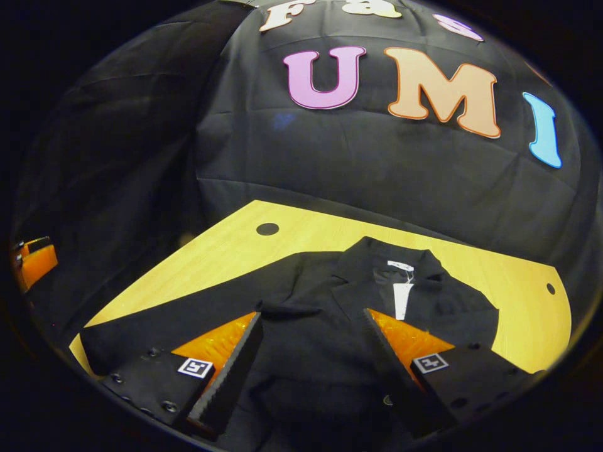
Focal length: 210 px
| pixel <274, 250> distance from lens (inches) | 17 |
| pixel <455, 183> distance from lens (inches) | 19 |
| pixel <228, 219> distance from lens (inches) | 23 |
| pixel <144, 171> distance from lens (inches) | 25 |
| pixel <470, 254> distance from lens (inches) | 16 |
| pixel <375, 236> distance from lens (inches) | 19 |
